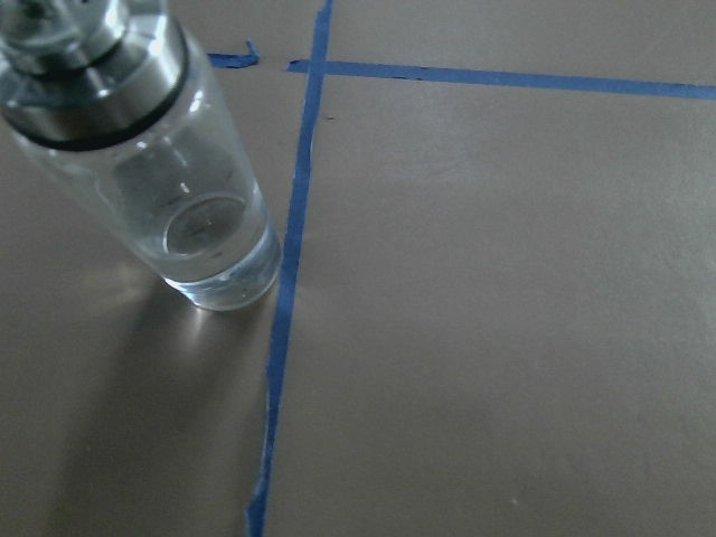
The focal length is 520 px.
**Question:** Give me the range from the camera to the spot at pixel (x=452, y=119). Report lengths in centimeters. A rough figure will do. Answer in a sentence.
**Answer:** Along the camera's viewing axis, the spot at pixel (x=452, y=119) is 32cm out.

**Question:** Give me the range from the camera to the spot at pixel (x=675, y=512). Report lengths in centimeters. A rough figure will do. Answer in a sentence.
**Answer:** Along the camera's viewing axis, the spot at pixel (x=675, y=512) is 25cm out.

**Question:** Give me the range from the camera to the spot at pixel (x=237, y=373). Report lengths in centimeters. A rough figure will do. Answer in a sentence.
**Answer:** Along the camera's viewing axis, the spot at pixel (x=237, y=373) is 27cm out.

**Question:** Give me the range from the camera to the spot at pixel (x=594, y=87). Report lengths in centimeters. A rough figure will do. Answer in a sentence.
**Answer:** Along the camera's viewing axis, the spot at pixel (x=594, y=87) is 33cm out.

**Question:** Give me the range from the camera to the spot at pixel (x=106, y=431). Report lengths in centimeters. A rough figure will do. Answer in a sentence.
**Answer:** Along the camera's viewing axis, the spot at pixel (x=106, y=431) is 26cm out.

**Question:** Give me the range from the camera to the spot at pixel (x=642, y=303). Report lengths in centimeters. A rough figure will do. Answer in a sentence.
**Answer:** Along the camera's viewing axis, the spot at pixel (x=642, y=303) is 28cm out.

